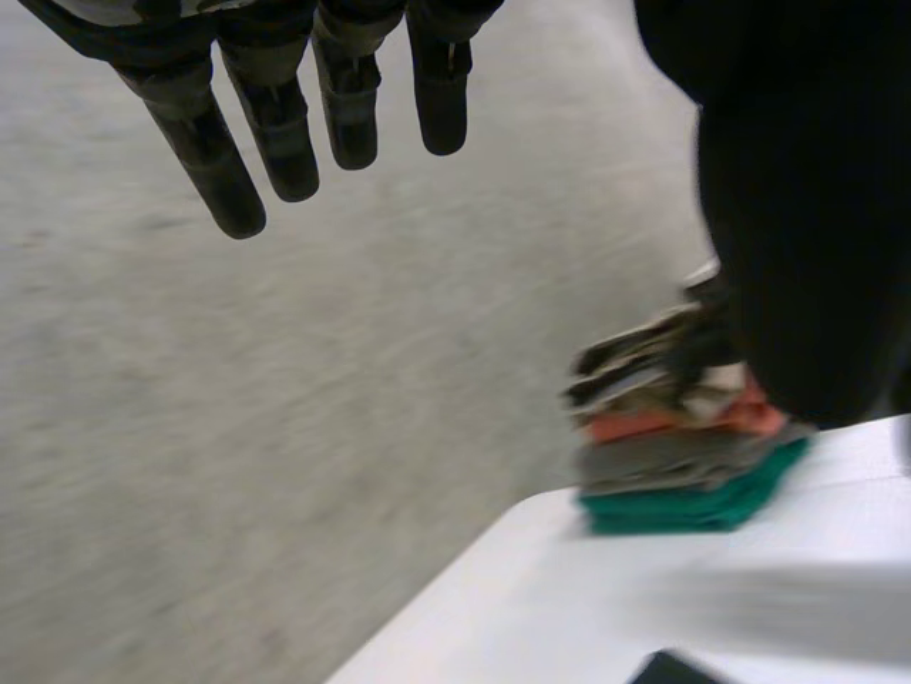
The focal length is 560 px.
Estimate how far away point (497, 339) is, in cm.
101.5
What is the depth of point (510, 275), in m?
1.105
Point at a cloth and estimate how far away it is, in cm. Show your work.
Pixel: (665, 512)
Endpoints: (591, 527), (779, 482)
Span in the image = sqrt((779 - 591)^2 + (527 - 482)^2) = 193 px
Actual span ≈ 20.3 cm
Distance from the camera = focal length * actual span / span in the image = 560 * 20.3 / 193 = 58.9 cm
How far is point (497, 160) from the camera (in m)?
1.210
